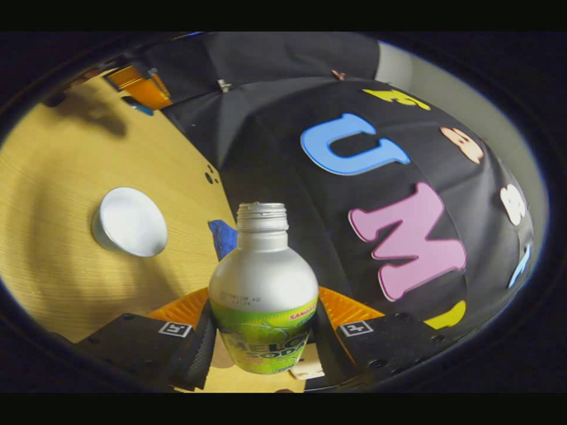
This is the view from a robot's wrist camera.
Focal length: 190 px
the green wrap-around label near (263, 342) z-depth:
9 cm
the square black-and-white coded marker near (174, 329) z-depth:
6 cm
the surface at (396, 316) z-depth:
8 cm
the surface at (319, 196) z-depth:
47 cm
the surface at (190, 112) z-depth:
52 cm
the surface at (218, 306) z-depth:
9 cm
